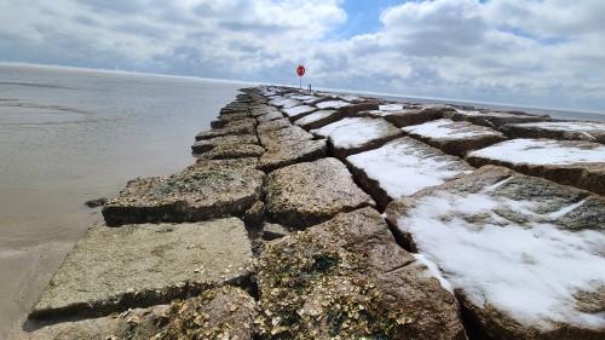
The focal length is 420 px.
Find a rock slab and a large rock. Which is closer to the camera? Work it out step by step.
Rock slab: pixel (147, 266), depth ≈ 271.6 cm
Large rock: pixel (166, 320), depth ≈ 221.0 cm
Compare the depths: 221.0 < 271.6
Answer: large rock
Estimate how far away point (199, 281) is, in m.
2.517
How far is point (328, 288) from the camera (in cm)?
227.7
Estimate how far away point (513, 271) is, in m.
2.147
